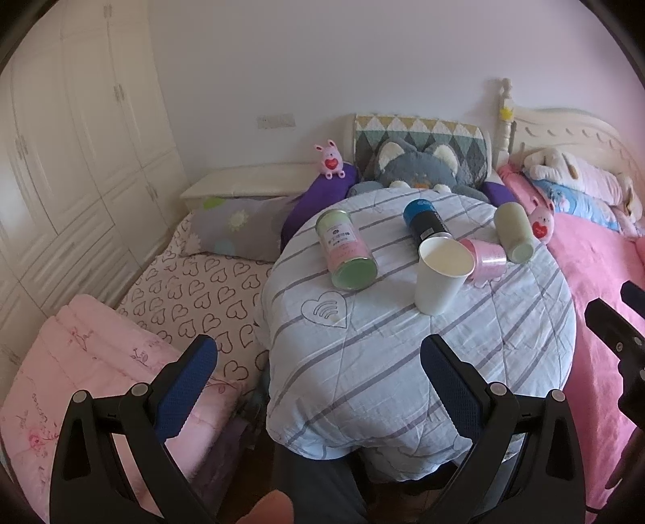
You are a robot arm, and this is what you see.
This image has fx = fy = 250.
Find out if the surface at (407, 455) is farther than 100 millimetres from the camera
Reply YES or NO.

YES

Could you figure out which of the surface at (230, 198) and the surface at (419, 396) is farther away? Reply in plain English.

Probably the surface at (230, 198).

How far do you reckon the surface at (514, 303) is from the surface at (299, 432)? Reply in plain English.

My estimate is 370 millimetres.

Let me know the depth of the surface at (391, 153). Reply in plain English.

Looks like 971 millimetres.

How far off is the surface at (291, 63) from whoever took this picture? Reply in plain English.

Somewhere near 1034 millimetres.

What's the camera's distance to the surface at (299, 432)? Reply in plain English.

Depth: 293 millimetres.

